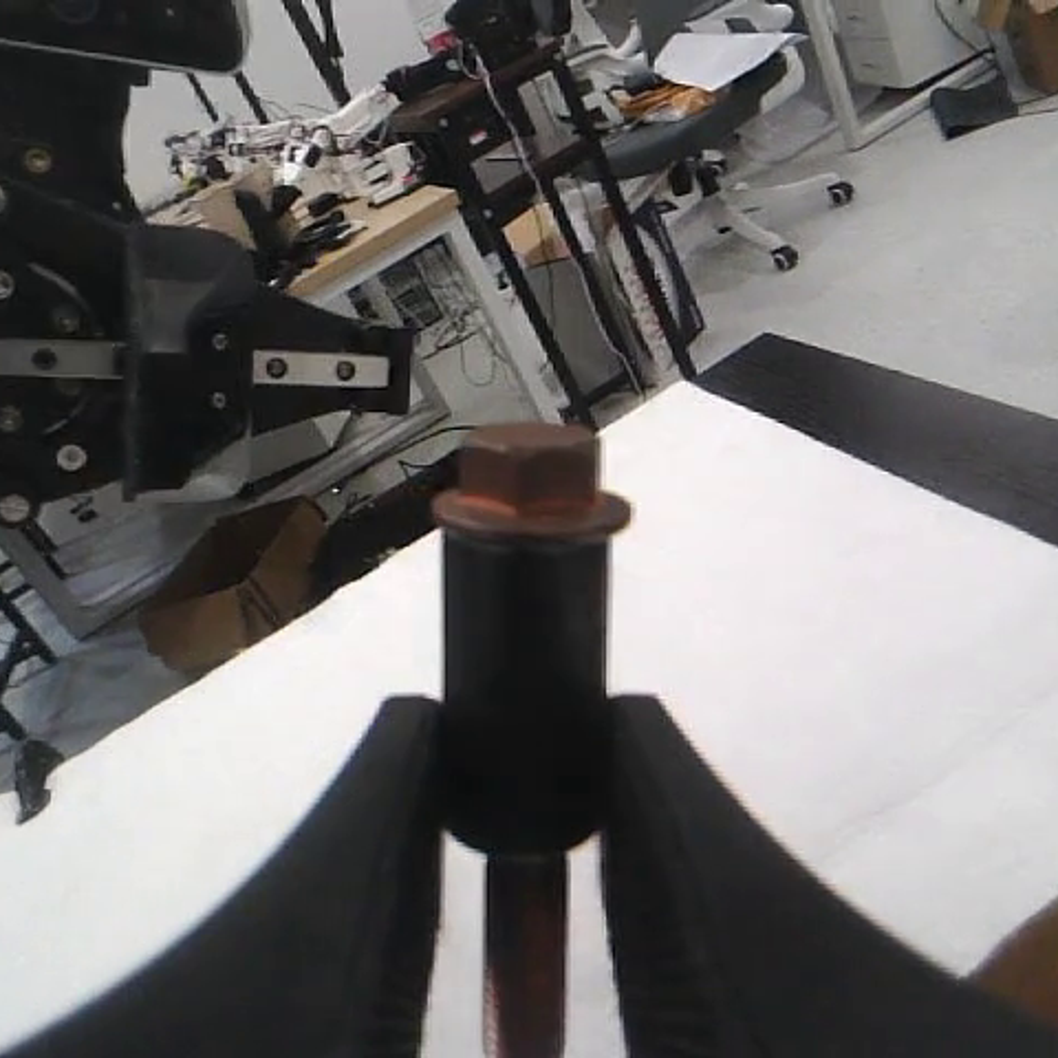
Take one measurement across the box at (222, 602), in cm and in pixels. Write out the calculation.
Physical size ≈ 41.9 cm
Edges: (164, 661), (315, 510)
Size in pixels = √((315 − 164)² + (661 − 510)²) = 214 px
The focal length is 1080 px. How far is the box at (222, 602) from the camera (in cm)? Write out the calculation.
Distance from the camera = focal length × physical size / size in pixels = 1080 × 41.9 / 214 = 211.5 cm
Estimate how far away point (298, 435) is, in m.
3.236
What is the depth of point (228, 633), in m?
2.056
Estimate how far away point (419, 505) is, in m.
2.103
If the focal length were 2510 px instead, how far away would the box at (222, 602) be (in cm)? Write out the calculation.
Distance from the camera = focal length × physical size / size in pixels = 2510 × 41.9 / 214 = 491.4 cm
